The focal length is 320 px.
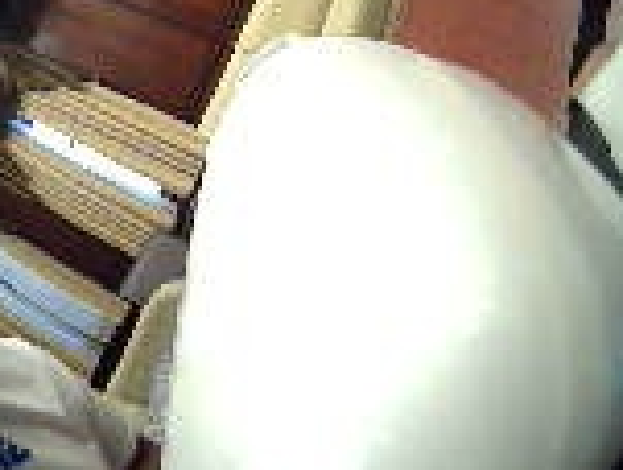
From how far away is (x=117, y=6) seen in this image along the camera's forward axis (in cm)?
230.7

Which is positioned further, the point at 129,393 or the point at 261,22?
the point at 261,22

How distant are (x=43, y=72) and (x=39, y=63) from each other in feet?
0.400

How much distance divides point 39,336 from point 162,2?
3.638 m

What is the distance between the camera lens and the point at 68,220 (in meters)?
2.982

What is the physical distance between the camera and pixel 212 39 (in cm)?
274.3

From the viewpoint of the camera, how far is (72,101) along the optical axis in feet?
8.023

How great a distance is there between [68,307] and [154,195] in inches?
63.44

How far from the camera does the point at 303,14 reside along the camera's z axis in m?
1.492

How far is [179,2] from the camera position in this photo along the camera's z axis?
249.2 cm

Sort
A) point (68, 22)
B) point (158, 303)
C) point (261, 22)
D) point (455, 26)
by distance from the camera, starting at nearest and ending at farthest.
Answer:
1. point (455, 26)
2. point (158, 303)
3. point (261, 22)
4. point (68, 22)

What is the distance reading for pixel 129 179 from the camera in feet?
9.763

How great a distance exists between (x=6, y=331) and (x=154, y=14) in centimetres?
358.4

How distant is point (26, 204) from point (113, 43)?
7.482 ft

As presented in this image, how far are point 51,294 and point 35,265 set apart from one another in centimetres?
46.8

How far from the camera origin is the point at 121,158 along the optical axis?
9.167 feet

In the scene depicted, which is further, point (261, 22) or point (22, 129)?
point (22, 129)

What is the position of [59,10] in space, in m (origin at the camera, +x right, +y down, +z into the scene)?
(-2.602, -2.400, 2.100)

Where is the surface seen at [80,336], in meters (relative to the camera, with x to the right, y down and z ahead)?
(-2.216, 1.237, 2.792)

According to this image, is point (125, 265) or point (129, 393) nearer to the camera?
point (129, 393)

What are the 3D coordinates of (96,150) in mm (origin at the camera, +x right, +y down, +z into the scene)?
(-2159, -791, 2692)

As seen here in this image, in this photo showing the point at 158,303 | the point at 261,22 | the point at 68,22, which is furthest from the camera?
the point at 68,22

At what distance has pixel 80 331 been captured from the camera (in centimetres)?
281.3
